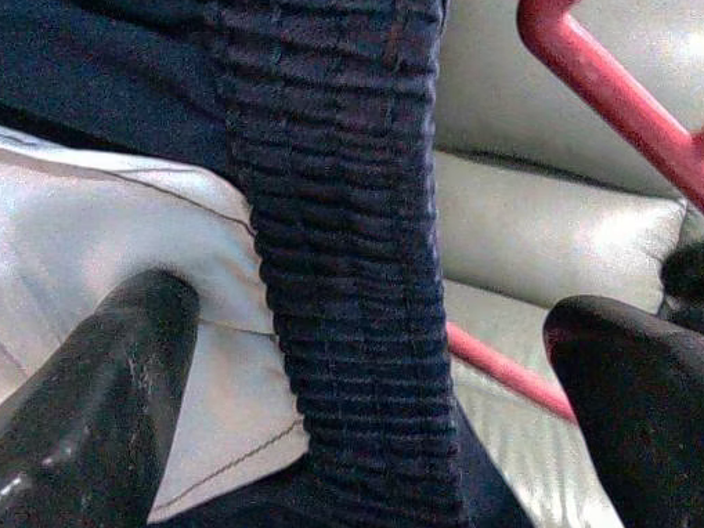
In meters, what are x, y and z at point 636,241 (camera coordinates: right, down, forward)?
(0.436, -0.035, 0.860)

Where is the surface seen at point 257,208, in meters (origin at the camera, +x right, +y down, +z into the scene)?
(-0.015, -0.009, 0.088)

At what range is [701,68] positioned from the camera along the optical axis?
0.823 m

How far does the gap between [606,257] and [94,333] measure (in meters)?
0.892

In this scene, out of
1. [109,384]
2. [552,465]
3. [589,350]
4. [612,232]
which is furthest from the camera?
[612,232]

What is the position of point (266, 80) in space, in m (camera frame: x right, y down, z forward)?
(-0.012, -0.026, 0.080)

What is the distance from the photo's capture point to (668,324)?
0.264ft

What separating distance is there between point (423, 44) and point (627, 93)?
46 mm

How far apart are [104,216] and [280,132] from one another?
0.116 feet

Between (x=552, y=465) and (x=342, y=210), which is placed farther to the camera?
(x=552, y=465)

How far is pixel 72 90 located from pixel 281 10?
0.117 ft

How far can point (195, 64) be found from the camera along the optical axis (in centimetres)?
8.3

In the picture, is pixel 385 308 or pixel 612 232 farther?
pixel 612 232

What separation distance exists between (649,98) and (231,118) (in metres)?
0.074

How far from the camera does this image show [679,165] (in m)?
0.107

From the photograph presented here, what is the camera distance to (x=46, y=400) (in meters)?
0.062

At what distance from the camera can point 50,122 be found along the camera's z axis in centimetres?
8.7

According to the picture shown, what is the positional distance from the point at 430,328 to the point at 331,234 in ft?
0.077

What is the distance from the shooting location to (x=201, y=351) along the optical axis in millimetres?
109

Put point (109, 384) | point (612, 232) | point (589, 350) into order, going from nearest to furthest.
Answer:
point (109, 384), point (589, 350), point (612, 232)

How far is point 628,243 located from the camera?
2.820ft

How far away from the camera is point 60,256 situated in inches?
3.80
